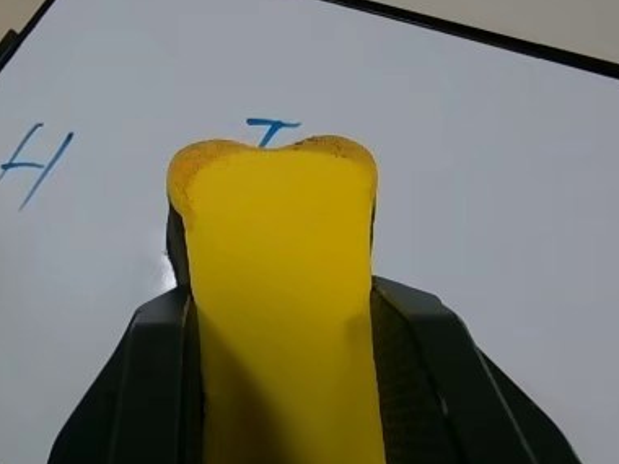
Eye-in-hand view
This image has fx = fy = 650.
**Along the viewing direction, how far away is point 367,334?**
Maybe 96 mm.

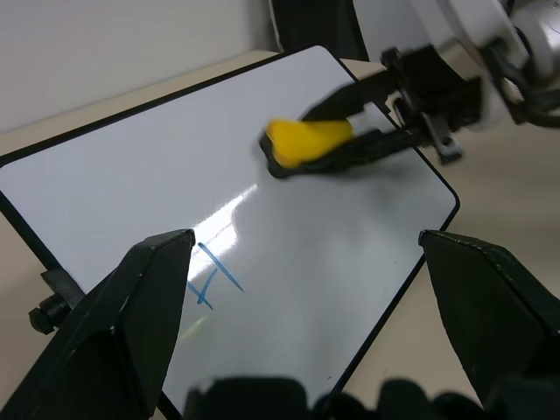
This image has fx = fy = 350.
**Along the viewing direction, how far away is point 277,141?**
Maybe 216 mm.

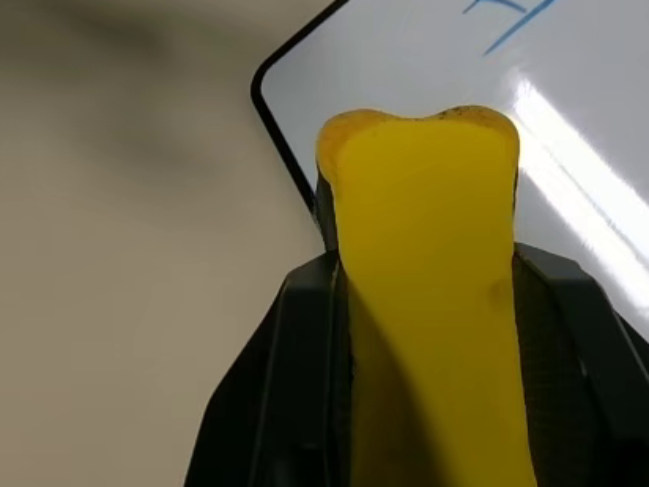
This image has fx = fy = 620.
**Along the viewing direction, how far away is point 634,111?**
Maybe 164 mm.

